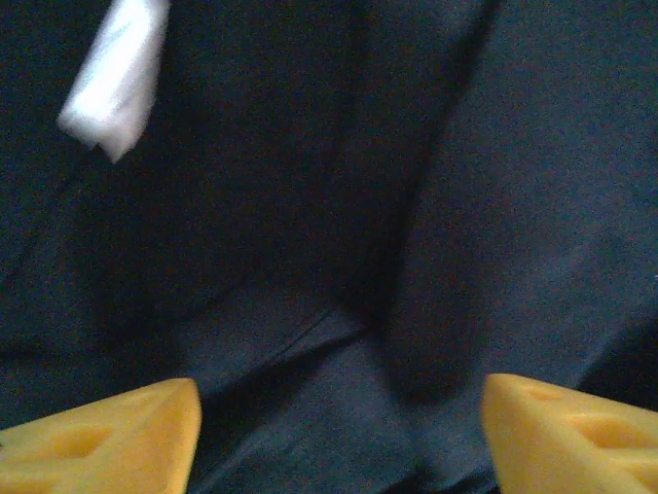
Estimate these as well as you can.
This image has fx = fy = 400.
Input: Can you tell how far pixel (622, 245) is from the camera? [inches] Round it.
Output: Estimated at 5 inches.
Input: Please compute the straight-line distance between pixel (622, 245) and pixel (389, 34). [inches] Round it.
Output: 4 inches
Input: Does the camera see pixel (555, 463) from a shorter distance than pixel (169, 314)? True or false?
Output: true
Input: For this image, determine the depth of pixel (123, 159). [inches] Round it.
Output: Close to 4 inches.
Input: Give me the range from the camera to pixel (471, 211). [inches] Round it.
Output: I'd estimate 4 inches.
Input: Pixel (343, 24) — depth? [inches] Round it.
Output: Around 4 inches.
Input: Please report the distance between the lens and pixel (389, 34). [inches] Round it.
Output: Depth: 4 inches.
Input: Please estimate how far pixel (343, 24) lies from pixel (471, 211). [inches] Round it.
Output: About 2 inches apart.
